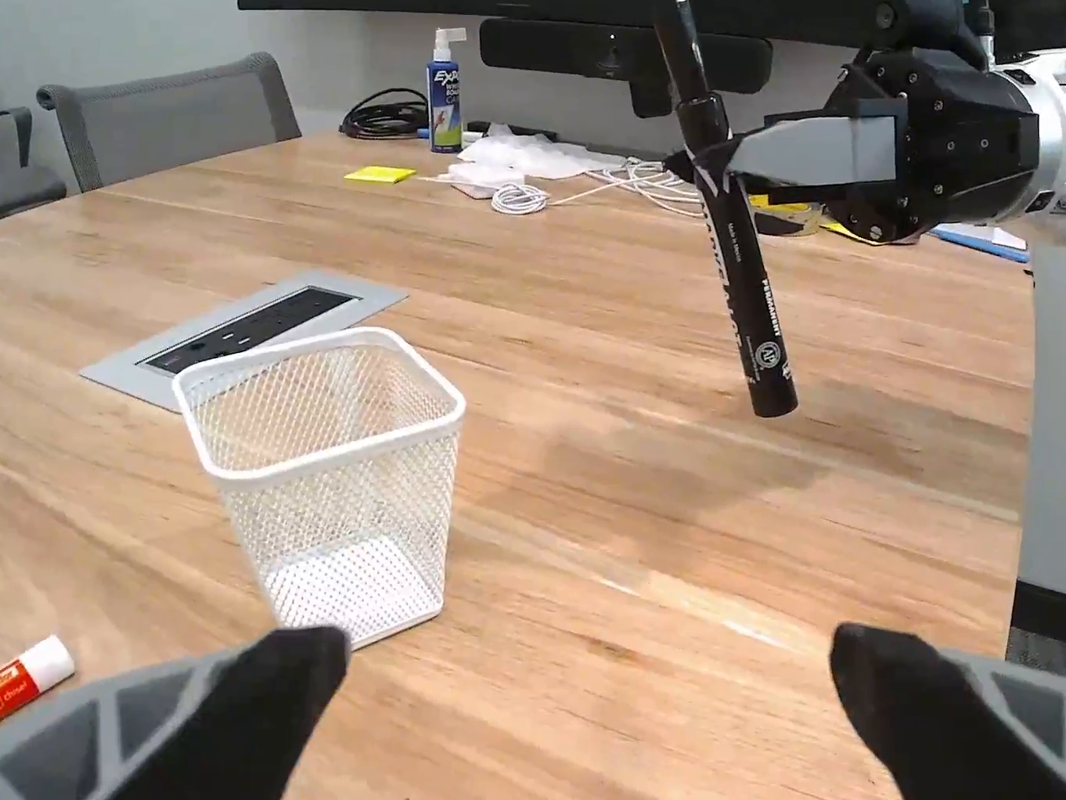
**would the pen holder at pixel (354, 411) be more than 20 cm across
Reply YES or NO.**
NO

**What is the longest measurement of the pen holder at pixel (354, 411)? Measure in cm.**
Measured end to end, the pen holder at pixel (354, 411) is approximately 13.5 cm.

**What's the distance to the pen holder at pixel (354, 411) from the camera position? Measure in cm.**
The pen holder at pixel (354, 411) has a depth from the camera of 35.6 cm.

